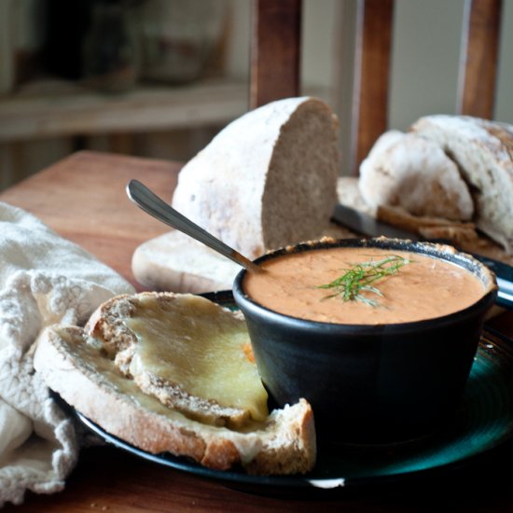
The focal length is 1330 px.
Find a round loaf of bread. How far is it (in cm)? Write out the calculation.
Position in the image: (266, 177)
Edges: (201, 226), (337, 123)
Span in the image = √((337 − 201)² + (226 − 123)²) = 171 px
Actual span ≈ 11.6 cm
Depth = focal length × actual span / span in the image = 1330 × 11.6 / 171 = 90.2 cm
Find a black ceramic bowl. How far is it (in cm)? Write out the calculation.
Position in the image: (369, 357)
Edges: (256, 359), (474, 355)
Span in the image = √((474 − 256)² + (359 − 355)²) = 218 px
Actual span ≈ 9.7 cm
Depth = focal length × actual span / span in the image = 1330 × 9.7 / 218 = 59.2 cm
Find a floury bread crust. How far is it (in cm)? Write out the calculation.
Position in the image: (169, 424)
Edges: (34, 363), (311, 466)
Span in the image = √((311 − 34)² + (466 − 363)²) = 296 px
Actual span ≈ 12.6 cm
Depth = focal length × actual span / span in the image = 1330 × 12.6 / 296 = 56.6 cm
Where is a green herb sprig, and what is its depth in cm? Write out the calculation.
Position in the image: (365, 279)
Edges: (325, 298), (409, 258)
Span in the image = √((409 − 325)² + (298 − 258)²) = 93 px
Actual span ≈ 4.3 cm
Depth = focal length × actual span / span in the image = 1330 × 4.3 / 93 = 61.5 cm
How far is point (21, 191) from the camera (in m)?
1.077
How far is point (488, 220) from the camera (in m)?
0.959
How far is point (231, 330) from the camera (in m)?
0.667
